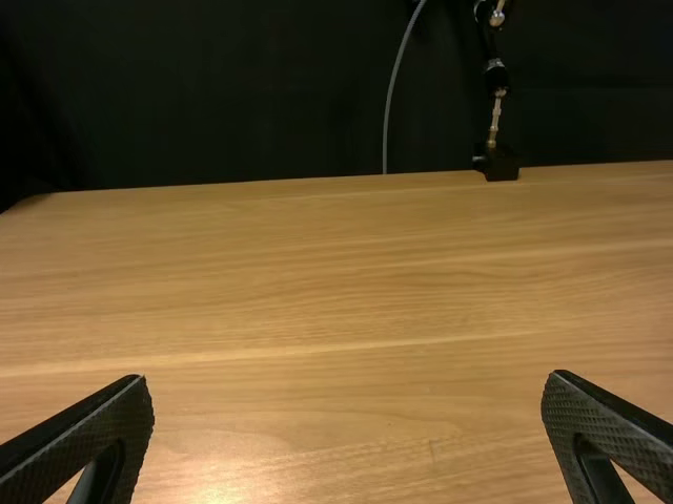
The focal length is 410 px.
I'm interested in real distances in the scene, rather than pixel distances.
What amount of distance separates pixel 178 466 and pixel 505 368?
0.219 metres

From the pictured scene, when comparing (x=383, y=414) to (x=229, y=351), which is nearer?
(x=383, y=414)

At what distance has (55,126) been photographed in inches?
24.70

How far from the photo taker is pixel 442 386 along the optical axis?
0.902 feet

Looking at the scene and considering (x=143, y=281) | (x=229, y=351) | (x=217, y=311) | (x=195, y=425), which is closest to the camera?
(x=195, y=425)

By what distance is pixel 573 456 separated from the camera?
2.75 inches

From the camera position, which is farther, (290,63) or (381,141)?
(381,141)

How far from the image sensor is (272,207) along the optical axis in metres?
0.521

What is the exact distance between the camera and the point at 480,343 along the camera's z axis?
30.9 centimetres

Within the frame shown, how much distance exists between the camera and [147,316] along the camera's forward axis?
0.346 m

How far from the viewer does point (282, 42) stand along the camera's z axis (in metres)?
0.598

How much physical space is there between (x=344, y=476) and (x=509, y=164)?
485mm

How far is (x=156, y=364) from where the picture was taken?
299 mm

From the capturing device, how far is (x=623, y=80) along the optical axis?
665mm

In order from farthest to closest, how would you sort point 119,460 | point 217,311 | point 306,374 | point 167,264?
point 167,264 > point 217,311 > point 306,374 > point 119,460

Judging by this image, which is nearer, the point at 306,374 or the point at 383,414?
the point at 383,414

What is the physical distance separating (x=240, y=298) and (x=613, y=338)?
302 millimetres

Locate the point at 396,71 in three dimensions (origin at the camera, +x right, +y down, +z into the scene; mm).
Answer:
(86, -272, 623)

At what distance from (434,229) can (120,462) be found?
422 millimetres

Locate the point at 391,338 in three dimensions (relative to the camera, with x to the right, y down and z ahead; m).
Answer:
(0.040, 0.068, 0.316)

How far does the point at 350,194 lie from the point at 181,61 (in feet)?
1.060

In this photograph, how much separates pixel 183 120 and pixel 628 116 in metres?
0.739

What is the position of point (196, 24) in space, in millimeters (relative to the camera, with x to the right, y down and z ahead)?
(-203, -319, 575)
